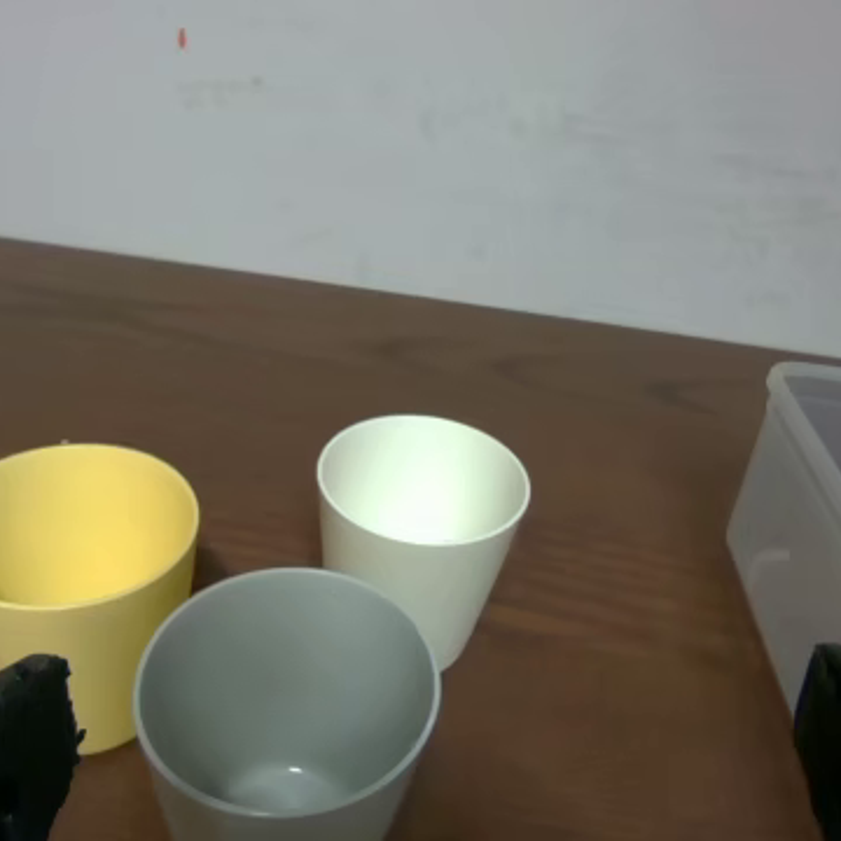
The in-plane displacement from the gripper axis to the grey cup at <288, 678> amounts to 4.2 cm to the left and 10.6 cm down.
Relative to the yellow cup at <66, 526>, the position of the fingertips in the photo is lower.
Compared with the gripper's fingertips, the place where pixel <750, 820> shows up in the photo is lower.
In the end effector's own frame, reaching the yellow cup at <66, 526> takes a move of 12.6 cm to the left, 7.9 cm down and 15.4 cm forward.
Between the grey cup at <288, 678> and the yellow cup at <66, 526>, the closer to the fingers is the grey cup.
